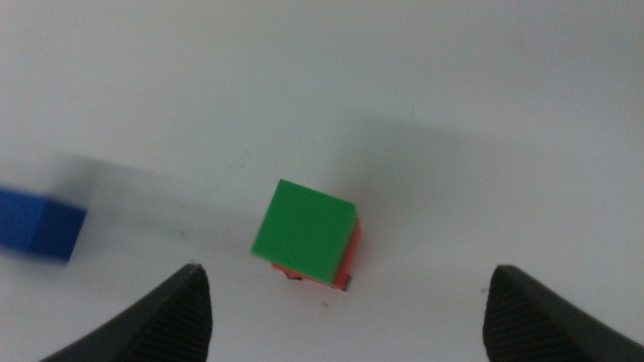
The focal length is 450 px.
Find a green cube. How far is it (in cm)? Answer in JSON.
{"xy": [305, 230], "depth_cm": 27.2}
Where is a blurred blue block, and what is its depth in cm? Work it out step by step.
Location: (37, 225)
Edge pixels: (29, 254), (44, 196)
Apparent size = √((44 − 29)² + (254 − 196)²) = 60 px
Real size ≈ 4.6 cm
Distance = focal length × real size / apparent size = 450 × 4.6 / 60 = 34.5 cm
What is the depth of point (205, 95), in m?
0.42
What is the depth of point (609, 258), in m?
0.35
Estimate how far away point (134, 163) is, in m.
0.41
